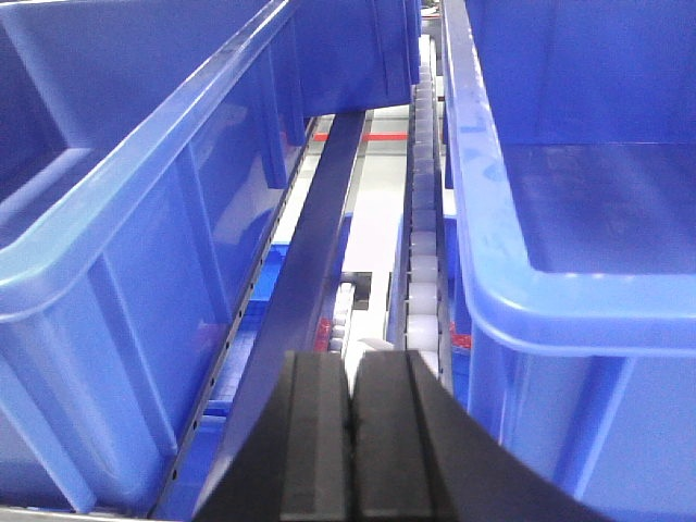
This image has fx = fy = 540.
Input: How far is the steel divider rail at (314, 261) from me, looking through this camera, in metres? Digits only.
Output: 0.436
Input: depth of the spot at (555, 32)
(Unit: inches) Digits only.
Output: 20.1
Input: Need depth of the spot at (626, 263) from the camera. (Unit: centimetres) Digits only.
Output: 41.9
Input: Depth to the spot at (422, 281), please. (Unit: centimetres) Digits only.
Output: 41.7
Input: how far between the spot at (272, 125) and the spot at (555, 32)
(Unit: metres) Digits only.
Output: 0.282
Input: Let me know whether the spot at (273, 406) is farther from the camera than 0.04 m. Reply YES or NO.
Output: YES
